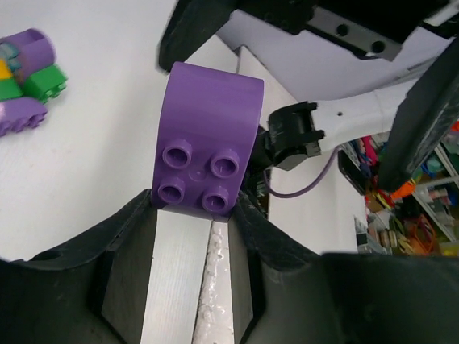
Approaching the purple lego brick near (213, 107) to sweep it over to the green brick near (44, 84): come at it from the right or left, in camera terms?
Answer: Right
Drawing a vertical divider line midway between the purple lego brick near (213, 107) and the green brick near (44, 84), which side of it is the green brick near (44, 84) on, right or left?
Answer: Left
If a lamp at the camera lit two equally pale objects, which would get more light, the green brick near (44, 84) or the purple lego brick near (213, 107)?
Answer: The purple lego brick
